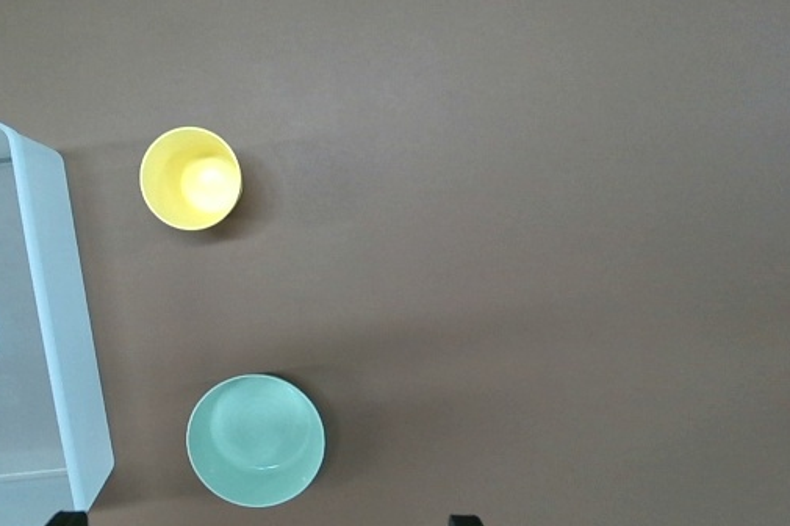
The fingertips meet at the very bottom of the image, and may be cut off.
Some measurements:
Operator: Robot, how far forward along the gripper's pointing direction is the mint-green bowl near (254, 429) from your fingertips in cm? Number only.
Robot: 40.2
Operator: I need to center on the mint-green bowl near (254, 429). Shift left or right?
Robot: left
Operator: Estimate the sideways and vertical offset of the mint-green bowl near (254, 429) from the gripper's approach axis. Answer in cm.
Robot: 4.3 to the left / 10.1 down
